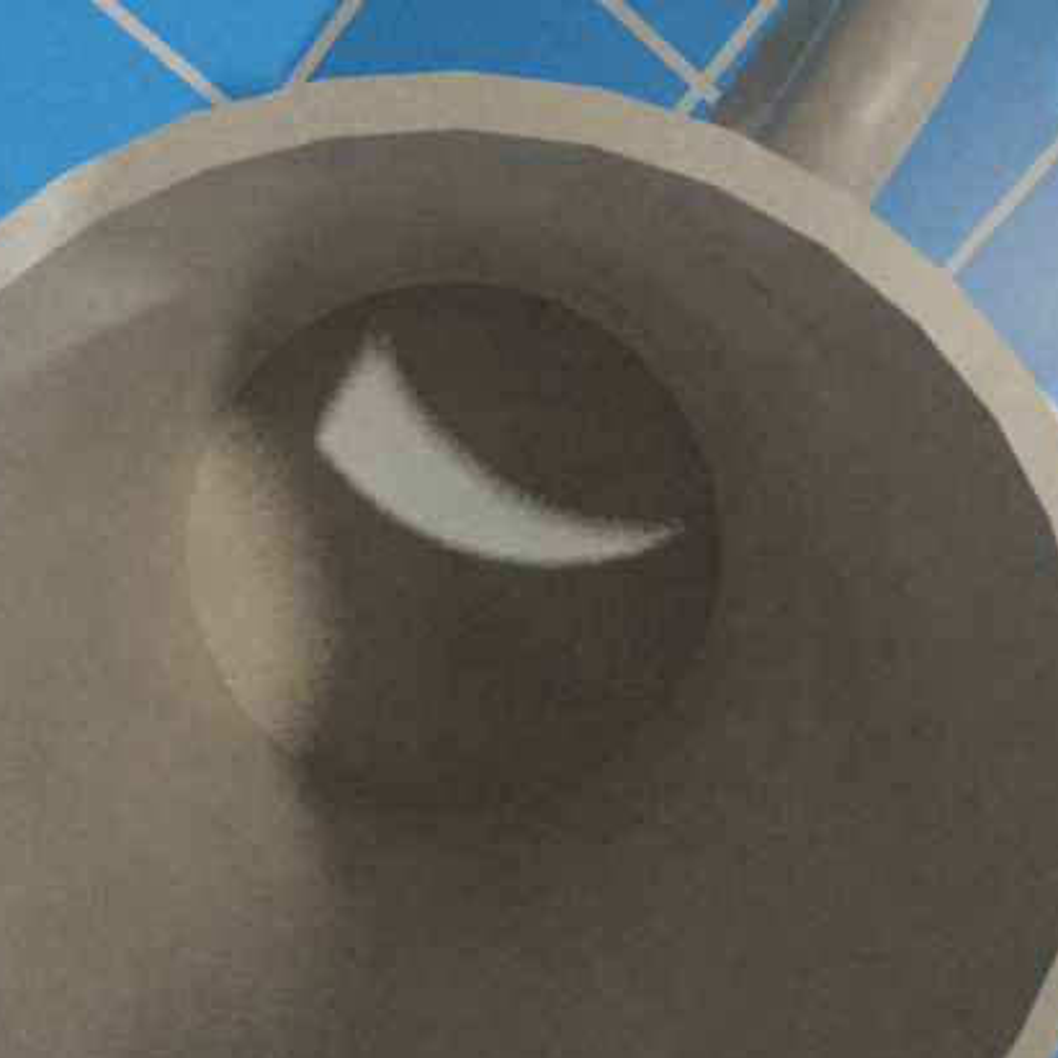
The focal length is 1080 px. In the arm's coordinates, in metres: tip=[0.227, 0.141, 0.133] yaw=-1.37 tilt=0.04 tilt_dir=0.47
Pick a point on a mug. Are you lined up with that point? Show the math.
Mug: pixel (451, 675)
Where the gripper would land: (444, 743)
Offset right in the picture ≈ 0.000 m
Offset up in the picture ≈ 0.011 m
Picture right, in the arm's axes = (cos(yaw), sin(yaw)) = (cos(-1.37), sin(-1.37)) = (0.199, -0.980)
Picture up, in the arm's axes = (-sin(yaw), cos(yaw)) = (0.980, 0.199)
Move = offset right × picture right + offset up × picture up = 0.000 × (0.199, -0.980) + 0.011 × (0.980, 0.199) = (0.011, 0.002) m
New position = tip + move = (0.227, 0.141) + (0.011, 0.002) = (0.238, 0.143) m
Distance to move = √(0.011² + 0.002²) = 0.011 m
Lined up (within 0.02 m)? 0.011 < 0.02, so yes
